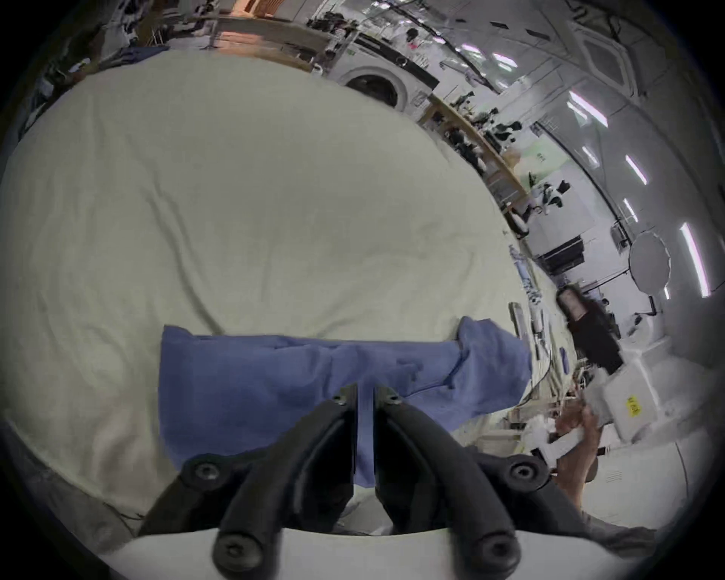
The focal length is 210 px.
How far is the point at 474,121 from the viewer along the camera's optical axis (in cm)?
353.9

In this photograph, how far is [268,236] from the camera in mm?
189

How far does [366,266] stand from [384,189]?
0.174m

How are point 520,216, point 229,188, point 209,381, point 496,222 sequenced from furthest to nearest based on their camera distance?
point 520,216
point 496,222
point 229,188
point 209,381

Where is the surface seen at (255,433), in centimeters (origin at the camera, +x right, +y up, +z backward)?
(-7.8, -10.4, -12.1)

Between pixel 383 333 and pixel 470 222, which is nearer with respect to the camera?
pixel 383 333

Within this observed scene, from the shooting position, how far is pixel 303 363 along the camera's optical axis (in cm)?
15.8

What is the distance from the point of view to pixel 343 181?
11.19 inches

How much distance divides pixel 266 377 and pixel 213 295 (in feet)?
0.247

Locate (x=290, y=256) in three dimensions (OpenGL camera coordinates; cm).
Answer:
(-6.8, 3.2, -19.4)

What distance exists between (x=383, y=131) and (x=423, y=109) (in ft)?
3.234

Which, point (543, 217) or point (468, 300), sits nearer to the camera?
point (468, 300)

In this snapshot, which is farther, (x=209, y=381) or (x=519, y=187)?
(x=519, y=187)

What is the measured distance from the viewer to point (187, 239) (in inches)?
5.60

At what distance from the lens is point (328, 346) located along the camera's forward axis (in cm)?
18.0

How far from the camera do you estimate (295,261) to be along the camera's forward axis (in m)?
0.195

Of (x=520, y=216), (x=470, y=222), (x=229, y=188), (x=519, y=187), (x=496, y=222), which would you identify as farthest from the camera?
(x=520, y=216)

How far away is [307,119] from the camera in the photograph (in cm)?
31.8

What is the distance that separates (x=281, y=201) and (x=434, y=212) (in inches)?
11.95

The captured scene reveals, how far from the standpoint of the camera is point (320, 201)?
0.795 feet

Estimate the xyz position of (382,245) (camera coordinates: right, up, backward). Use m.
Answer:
(0.025, 0.058, -0.271)

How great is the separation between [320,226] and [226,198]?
0.106m

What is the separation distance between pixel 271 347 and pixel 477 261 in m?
0.436
